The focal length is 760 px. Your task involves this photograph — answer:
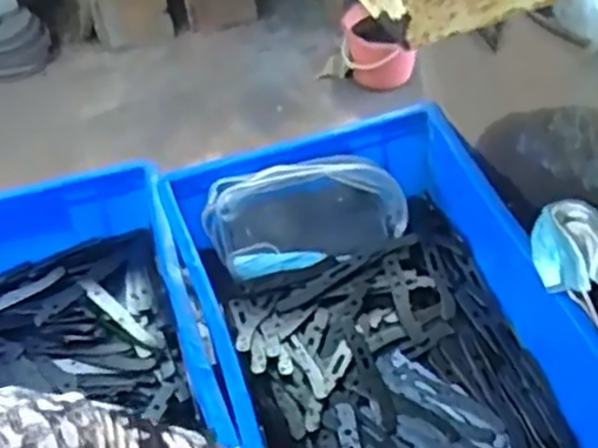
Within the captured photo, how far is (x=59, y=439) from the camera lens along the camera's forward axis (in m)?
0.278

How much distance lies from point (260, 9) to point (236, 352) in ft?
5.858

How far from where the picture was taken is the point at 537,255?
643 mm

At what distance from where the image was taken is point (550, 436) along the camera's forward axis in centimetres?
66.0

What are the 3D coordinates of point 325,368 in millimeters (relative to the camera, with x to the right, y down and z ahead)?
(25, 134, 708)

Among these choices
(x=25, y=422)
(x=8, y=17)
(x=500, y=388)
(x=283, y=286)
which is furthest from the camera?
(x=8, y=17)

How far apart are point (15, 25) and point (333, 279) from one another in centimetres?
175.7

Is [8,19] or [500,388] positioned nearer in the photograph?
[500,388]

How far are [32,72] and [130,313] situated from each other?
1.689 metres

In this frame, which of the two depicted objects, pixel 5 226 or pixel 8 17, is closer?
pixel 5 226

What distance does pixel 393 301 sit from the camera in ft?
2.488

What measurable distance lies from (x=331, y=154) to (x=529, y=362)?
0.941 feet

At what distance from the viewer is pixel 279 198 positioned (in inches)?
30.91

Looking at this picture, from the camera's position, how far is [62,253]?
2.703 ft

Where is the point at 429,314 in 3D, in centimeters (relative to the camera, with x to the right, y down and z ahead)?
(12.7, 8.9, 74.8)

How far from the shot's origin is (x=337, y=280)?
30.77 inches

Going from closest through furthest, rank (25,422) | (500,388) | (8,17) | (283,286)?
(25,422), (500,388), (283,286), (8,17)

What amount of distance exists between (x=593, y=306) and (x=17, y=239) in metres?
0.570

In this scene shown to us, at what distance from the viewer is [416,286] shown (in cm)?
77.1

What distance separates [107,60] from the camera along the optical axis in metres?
2.305

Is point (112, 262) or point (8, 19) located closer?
point (112, 262)

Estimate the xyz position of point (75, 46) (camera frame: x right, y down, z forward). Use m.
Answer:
(-0.709, -0.565, 2.433)

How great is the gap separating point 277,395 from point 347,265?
0.169 meters
